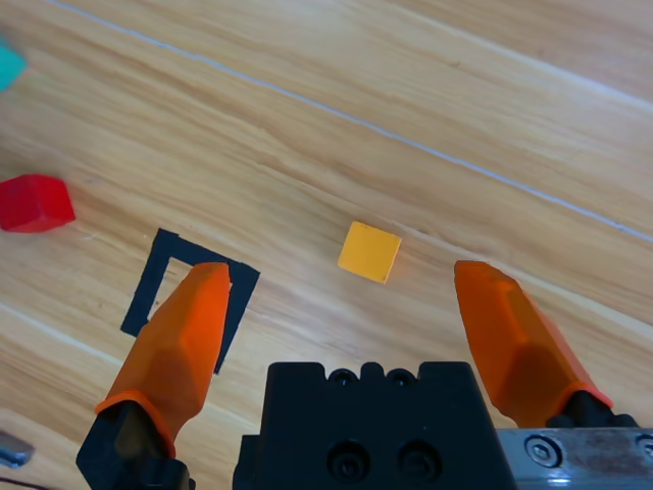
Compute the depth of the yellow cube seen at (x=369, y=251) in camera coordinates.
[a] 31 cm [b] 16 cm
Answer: a
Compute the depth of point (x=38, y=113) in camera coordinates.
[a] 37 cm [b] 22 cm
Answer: a
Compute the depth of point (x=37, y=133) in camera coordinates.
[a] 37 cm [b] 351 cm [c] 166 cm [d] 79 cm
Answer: a
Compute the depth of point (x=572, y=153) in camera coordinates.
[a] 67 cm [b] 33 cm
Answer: b
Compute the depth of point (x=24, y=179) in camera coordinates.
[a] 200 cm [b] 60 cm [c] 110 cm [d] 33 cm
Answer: d
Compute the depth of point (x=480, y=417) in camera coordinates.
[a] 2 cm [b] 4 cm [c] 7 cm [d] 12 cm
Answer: c
